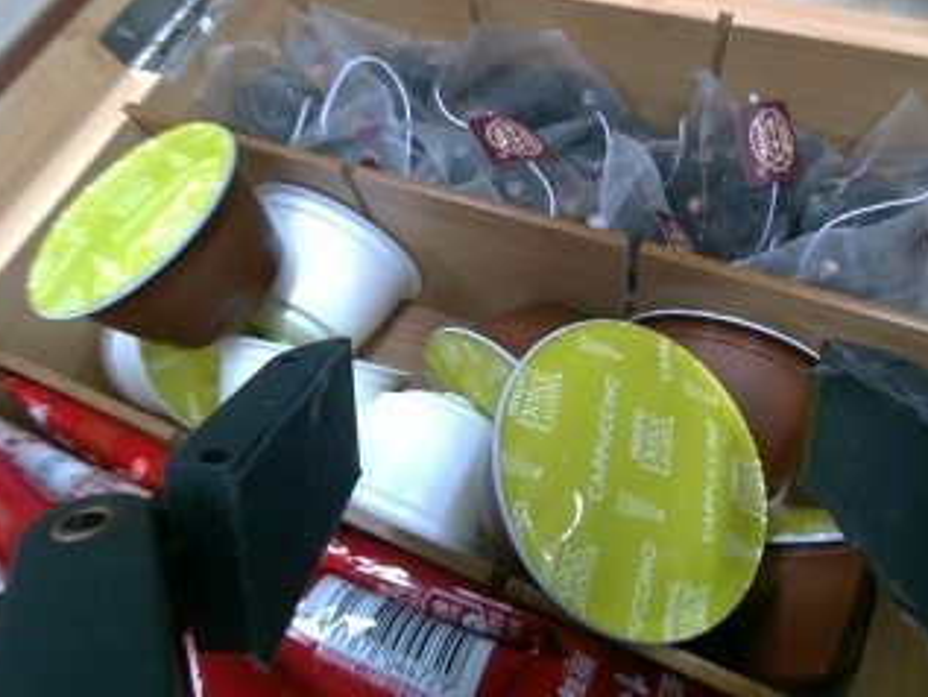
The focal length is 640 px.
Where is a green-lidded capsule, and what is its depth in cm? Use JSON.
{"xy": [627, 478], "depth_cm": 9.1}
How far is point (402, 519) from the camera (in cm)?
12.1
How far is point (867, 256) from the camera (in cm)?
15.3
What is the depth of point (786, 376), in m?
0.132
